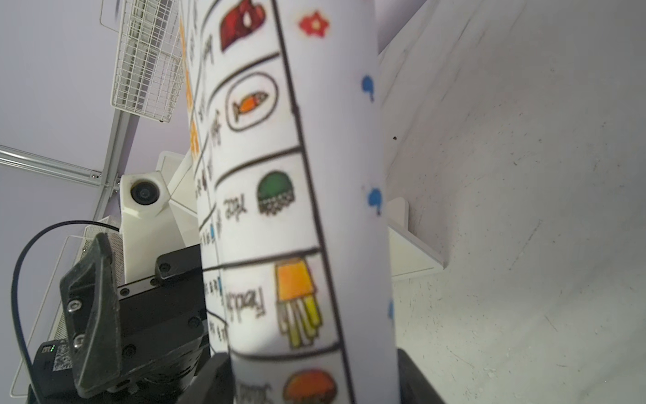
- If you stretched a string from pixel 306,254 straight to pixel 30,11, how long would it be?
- Around 695 millimeters.
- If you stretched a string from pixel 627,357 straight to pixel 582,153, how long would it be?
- Around 157 millimeters.
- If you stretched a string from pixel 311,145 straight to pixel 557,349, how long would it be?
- Around 321 millimeters.
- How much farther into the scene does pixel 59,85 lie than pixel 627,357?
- Estimated 340 millimeters.
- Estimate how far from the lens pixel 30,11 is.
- Close to 467 millimeters.
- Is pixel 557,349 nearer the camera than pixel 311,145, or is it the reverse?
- Pixel 311,145.
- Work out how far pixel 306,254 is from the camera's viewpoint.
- Estimated at 64 millimeters.
